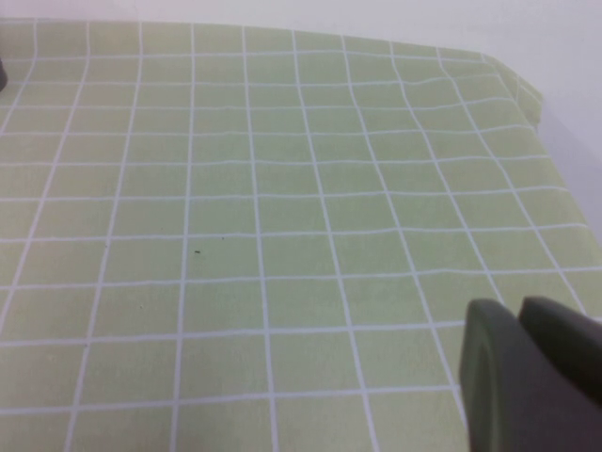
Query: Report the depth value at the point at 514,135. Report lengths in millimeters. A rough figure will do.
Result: 483 mm
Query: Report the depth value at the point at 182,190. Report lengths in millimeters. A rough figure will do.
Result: 403 mm
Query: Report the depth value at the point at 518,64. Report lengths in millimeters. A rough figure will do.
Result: 597 mm
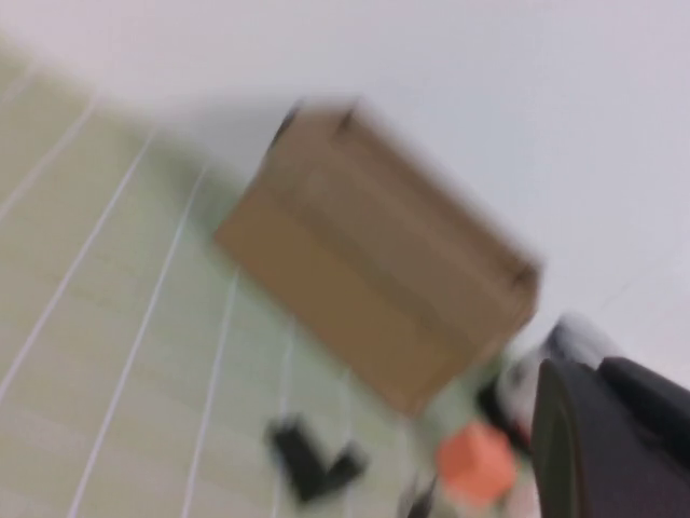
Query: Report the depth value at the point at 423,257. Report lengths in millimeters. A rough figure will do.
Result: 419 mm
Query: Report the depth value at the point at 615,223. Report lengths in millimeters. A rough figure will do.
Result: 586 mm
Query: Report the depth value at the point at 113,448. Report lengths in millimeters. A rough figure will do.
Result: 309 mm
